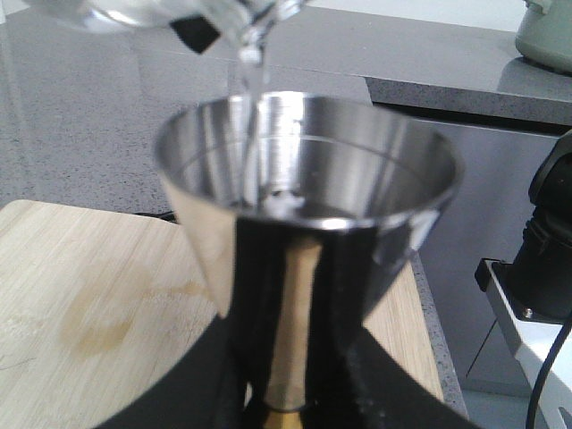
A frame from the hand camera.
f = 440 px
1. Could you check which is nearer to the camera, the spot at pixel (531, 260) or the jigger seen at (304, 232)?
Should be the jigger seen at (304, 232).
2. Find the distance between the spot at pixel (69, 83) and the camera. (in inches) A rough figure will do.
Somewhere near 22 inches.
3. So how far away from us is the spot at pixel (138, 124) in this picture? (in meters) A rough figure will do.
The camera is 0.48 meters from the spot at pixel (138, 124).
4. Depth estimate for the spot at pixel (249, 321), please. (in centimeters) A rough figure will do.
Depth: 7 centimeters.
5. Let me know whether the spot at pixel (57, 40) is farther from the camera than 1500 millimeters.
No.
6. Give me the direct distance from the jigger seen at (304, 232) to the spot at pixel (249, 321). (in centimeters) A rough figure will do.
~2 centimeters
